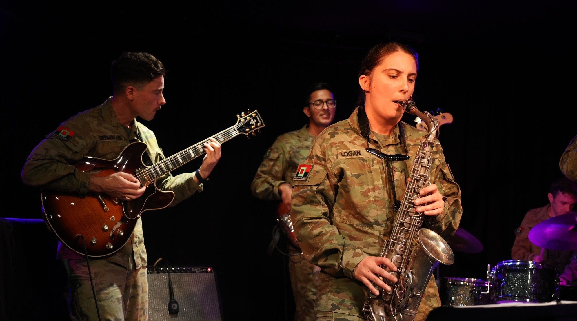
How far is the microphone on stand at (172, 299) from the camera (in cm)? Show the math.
Endpoints: (170, 272), (170, 314)
True size ~ 37.9 cm
Apparent size = 314 - 272 = 42 px
Focal length ~ 520 px
Depth = focal length * true size / apparent size = 520 * 37.9 / 42 = 469.2 cm
